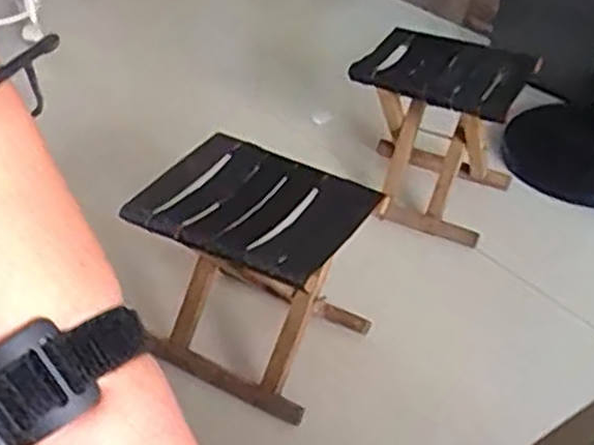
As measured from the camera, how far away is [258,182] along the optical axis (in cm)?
122.6

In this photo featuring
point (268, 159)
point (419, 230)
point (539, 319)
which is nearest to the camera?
point (268, 159)

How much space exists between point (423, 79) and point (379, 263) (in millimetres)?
357

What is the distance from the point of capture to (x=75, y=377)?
261 mm

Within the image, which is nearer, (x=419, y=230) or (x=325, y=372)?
(x=325, y=372)

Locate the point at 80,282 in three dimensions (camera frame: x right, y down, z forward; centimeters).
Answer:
(-7.9, 2.2, 27.5)

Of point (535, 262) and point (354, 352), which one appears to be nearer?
point (354, 352)

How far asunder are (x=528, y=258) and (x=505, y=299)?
16.67 inches

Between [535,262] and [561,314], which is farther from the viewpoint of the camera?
[535,262]

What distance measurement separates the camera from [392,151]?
173.6 cm

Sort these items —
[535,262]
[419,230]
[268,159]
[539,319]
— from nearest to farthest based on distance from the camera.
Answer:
[268,159] → [539,319] → [419,230] → [535,262]

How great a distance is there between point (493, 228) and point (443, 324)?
1.711 ft

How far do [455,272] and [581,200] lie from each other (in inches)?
15.93

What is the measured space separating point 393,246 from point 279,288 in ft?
1.399

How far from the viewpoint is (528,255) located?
1.777 m

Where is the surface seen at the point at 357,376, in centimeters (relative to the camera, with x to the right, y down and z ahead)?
(10.4, 26.3, 127.6)

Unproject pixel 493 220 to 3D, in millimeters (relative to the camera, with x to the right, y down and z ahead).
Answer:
(471, -1, 1820)

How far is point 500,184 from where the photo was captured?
64.68 inches

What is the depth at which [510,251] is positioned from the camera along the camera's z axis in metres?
1.802

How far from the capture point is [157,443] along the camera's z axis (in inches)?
10.44

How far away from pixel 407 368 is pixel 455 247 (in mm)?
320

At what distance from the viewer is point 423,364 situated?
4.315 feet

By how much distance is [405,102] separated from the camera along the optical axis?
151.5cm
